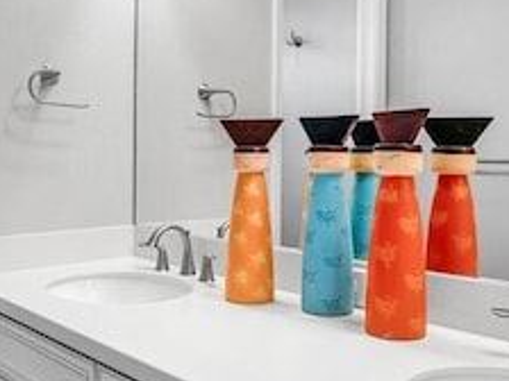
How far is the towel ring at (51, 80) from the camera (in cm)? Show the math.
Opposite edges: (29, 97), (89, 105)
Physical span ≈ 17.4 cm
Span in the image = sqrt((89 - 29)^2 + (105 - 97)^2) = 61 px
Focal length ≈ 630 px
Depth = focal length * physical span / span in the image = 630 * 17.4 / 61 = 179.7 cm
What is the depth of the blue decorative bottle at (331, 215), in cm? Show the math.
Opposite edges: (328, 115), (328, 317)
Physical span ≈ 40.0 cm
Span in the image = 317 - 115 = 202 px
Depth = focal length * physical span / span in the image = 630 * 40.0 / 202 = 124.8 cm
